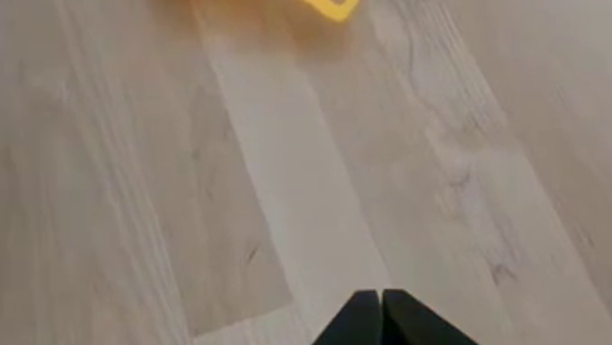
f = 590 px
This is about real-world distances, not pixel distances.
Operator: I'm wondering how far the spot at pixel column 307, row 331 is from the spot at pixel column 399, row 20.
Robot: 0.183 meters
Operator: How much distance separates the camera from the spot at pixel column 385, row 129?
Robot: 0.304 meters
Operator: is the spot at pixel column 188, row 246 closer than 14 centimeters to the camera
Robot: no
